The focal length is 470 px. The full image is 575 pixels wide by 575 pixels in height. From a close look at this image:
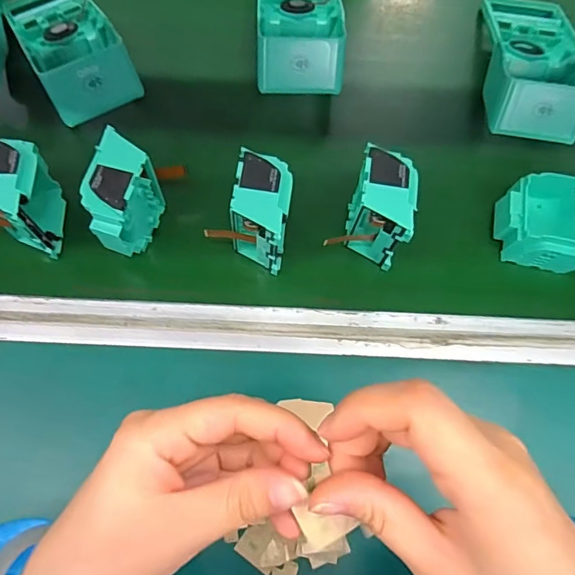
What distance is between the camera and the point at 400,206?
13.57 inches

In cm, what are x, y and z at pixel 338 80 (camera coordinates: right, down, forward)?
(4.6, -19.1, 43.8)

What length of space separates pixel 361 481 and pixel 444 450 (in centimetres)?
3.8

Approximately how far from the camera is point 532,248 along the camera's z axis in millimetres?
392

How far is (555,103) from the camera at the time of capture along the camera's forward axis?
418 mm

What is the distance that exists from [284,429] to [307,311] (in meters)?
0.21

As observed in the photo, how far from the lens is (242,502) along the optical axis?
175 millimetres

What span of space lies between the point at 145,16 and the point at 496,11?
36.5 cm

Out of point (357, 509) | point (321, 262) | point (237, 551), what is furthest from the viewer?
point (321, 262)

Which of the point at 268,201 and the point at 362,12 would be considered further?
the point at 362,12

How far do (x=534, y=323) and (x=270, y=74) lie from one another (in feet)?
1.04

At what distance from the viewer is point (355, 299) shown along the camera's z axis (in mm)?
423

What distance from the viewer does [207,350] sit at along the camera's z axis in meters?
0.36

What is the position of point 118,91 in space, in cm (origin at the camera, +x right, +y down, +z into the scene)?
(-15.3, -17.7, 41.8)

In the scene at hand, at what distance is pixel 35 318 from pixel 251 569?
25.1cm

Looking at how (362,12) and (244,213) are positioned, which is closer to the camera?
(244,213)

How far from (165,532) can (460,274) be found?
0.33 meters

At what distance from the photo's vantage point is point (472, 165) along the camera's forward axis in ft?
1.49

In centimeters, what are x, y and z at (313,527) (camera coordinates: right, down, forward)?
(1.0, 9.8, 18.8)

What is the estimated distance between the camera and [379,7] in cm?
50.5

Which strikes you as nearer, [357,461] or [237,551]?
[357,461]

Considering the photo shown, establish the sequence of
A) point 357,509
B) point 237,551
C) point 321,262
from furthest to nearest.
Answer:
point 321,262 > point 237,551 > point 357,509

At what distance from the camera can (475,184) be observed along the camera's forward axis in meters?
0.44
